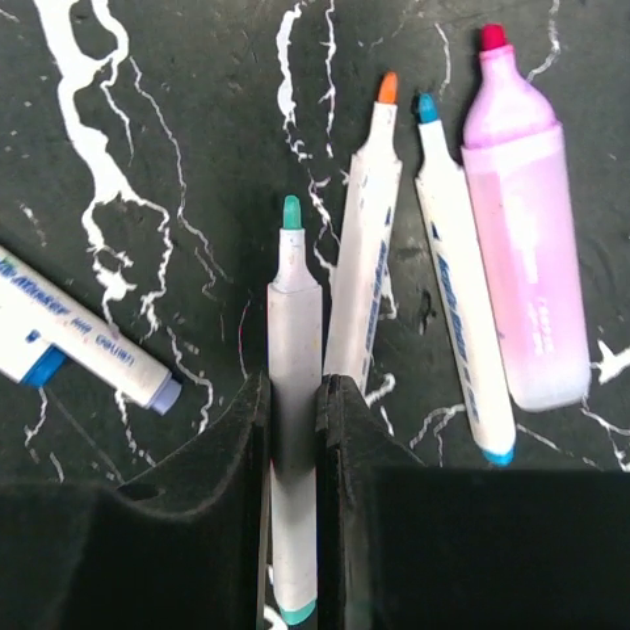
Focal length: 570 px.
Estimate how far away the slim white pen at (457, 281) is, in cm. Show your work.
Actual span ≈ 1.2 cm
Opposite edges: (440, 285), (485, 275)
Apparent span = √((485 - 440)² + (285 - 275)²) = 46 px
Distance = focal length × actual span / apparent span = 570 × 1.2 / 46 = 14.9 cm
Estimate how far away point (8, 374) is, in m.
0.160
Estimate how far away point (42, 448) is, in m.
0.188
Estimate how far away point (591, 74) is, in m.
0.138
